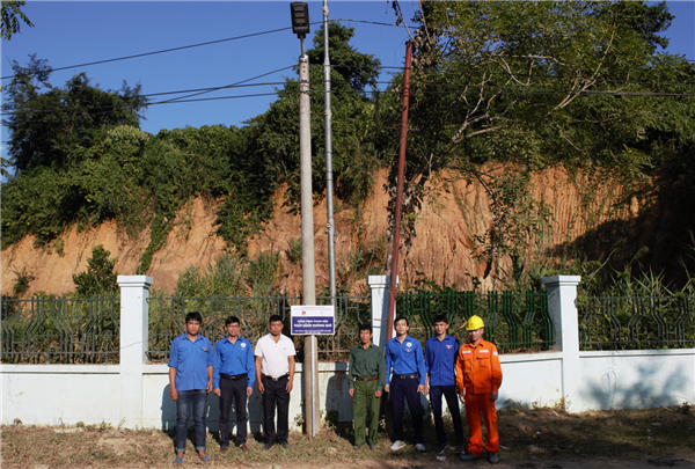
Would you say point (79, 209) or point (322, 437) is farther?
point (79, 209)

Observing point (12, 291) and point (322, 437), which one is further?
point (12, 291)

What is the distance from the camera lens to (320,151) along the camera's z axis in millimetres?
17188

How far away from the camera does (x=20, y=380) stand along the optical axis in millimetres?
7492

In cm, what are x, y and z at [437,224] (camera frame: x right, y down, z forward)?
(293, -34, 1736)

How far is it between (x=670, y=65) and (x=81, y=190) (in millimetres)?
17432

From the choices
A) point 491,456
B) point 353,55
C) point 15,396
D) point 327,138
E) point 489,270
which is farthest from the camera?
point 353,55

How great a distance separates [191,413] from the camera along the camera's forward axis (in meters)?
7.21

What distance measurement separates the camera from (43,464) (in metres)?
6.04

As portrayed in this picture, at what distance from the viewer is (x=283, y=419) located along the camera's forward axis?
6.55 meters

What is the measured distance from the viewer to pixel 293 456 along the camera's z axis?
20.7 feet

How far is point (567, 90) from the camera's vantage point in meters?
10.2

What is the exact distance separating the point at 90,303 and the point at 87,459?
7.41 ft

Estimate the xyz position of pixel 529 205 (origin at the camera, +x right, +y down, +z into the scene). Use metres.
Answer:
(3.64, -0.58, 10.60)

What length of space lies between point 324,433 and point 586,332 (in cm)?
450

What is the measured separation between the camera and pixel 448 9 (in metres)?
9.58

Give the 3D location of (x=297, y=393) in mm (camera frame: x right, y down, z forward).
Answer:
(-691, 2177, 7293)

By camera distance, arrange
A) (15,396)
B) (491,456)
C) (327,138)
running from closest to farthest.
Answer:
(491,456) < (15,396) < (327,138)

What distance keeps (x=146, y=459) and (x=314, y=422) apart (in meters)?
2.06

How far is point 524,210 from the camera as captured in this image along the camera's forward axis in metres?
10.6

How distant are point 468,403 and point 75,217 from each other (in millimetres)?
17232

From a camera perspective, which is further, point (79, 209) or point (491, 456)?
point (79, 209)

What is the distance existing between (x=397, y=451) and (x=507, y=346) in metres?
2.66
